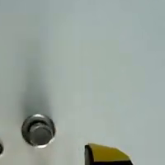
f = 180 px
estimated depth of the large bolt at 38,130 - 5.1 inches
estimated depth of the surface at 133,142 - 8.7 inches
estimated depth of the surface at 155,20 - 10.9 inches
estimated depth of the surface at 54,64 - 8.3 inches
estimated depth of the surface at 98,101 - 8.6 inches
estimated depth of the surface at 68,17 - 9.1 inches
